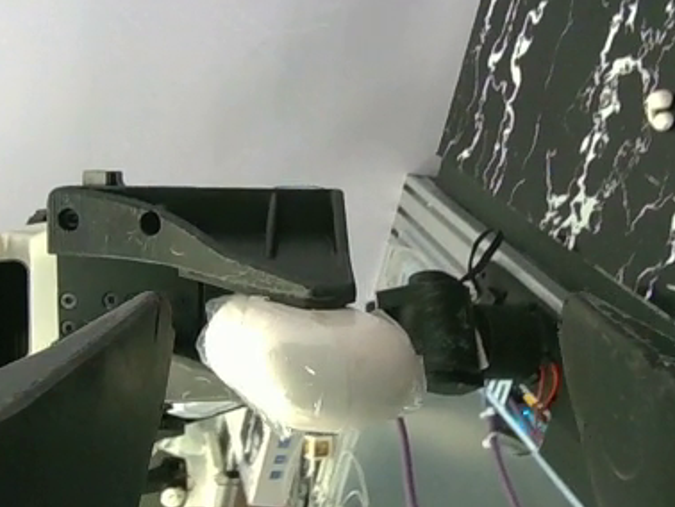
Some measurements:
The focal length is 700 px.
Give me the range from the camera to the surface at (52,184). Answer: 72.8 centimetres.
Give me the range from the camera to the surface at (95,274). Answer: 25.0 centimetres.
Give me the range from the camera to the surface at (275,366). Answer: 16.0 centimetres.
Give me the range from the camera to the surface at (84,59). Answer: 68.3 centimetres.
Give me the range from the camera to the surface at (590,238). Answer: 54.8 centimetres.
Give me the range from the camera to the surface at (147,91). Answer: 71.4 centimetres.
